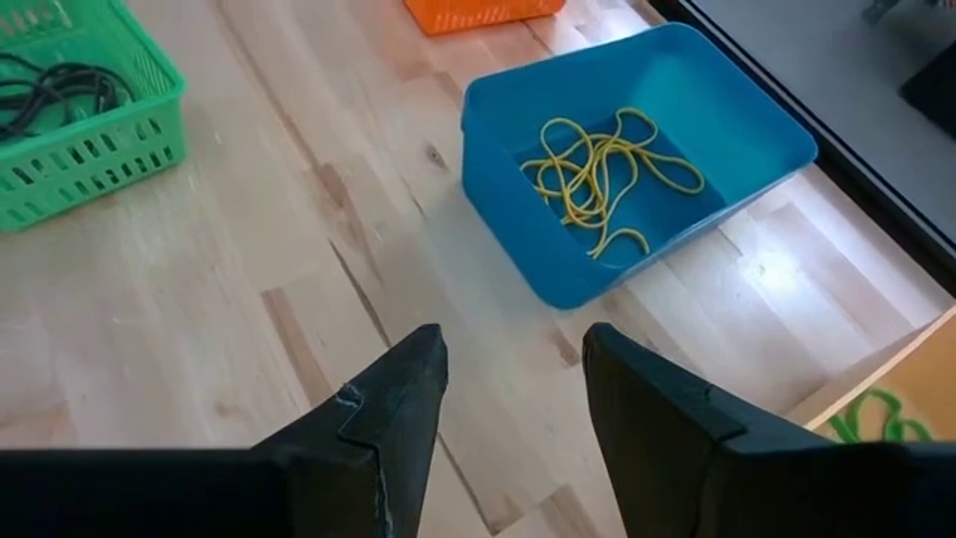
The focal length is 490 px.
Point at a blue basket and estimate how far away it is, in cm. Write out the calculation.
Location: (662, 72)
Edge pixels: (483, 220), (737, 67)
Size in pixels = √((737 - 483)² + (220 - 67)²) = 297 px
Actual size ≈ 19.0 cm
Distance = focal length × actual size / size in pixels = 490 × 19.0 / 297 = 31.3 cm
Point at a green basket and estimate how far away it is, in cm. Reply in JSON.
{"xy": [67, 165], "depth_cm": 22.1}
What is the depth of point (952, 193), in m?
1.779
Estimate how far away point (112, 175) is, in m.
0.246
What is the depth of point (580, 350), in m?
0.264
